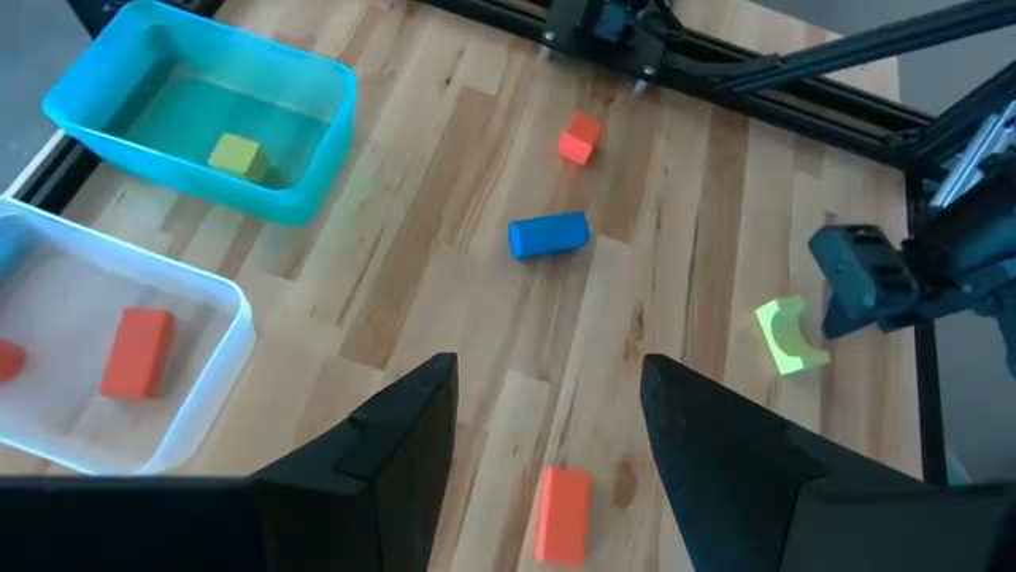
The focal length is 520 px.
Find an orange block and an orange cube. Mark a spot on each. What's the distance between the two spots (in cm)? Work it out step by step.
Orange block: pixel (137, 350), depth ≈ 34.3 cm
Orange cube: pixel (580, 139), depth ≈ 46.0 cm
Gap in the image plane ≈ 35.9 cm
Depth gap = 46.0 - 34.3 = 11.7 cm
Straight-line distance = sqrt(gap in the image plane^2 + depth gap^2) = sqrt(35.9^2 + 11.7^2) = 37.8 cm
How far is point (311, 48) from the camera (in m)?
0.483
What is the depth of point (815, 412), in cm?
42.6
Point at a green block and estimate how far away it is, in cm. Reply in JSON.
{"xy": [235, 154], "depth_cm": 39.4}
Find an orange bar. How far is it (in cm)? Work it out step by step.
Position in the image: (559, 512)
Edge pixels: (540, 514), (587, 519)
Span in the image = sqrt((587 - 540)^2 + (519 - 514)^2) = 47 px
Real span ≈ 3.3 cm
Depth = focal length * real span / span in the image = 520 * 3.3 / 47 = 36.5 cm
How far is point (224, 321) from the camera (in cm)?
37.5
